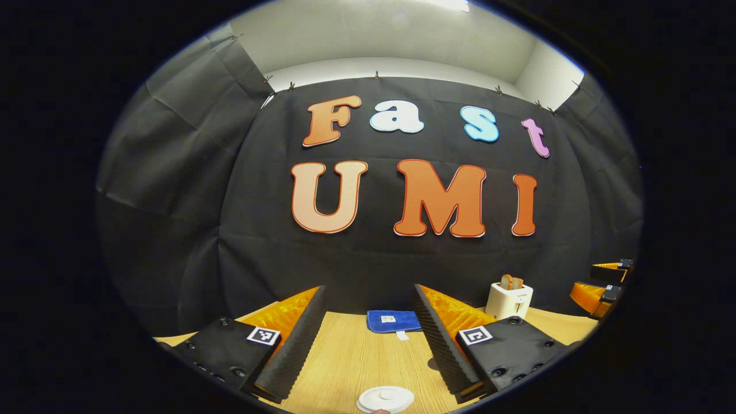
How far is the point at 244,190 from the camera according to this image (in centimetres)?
65.9

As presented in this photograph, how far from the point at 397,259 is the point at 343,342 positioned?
0.363 meters

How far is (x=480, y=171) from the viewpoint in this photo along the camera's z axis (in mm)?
610

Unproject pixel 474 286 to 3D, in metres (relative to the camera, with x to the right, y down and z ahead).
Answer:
(0.387, 0.318, 0.535)

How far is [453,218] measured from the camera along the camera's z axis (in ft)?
1.943

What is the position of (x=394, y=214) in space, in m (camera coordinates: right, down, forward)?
(0.089, 0.019, 0.615)

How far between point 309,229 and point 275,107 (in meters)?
0.720

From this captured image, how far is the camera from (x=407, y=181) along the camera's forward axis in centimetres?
60.9

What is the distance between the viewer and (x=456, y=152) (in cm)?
64.6

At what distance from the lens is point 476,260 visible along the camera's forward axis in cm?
55.1

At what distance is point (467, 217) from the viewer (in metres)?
0.590

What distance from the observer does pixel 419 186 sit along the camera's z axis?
60.6 centimetres

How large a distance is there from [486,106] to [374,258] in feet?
3.314

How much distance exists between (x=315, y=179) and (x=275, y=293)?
1.843 feet
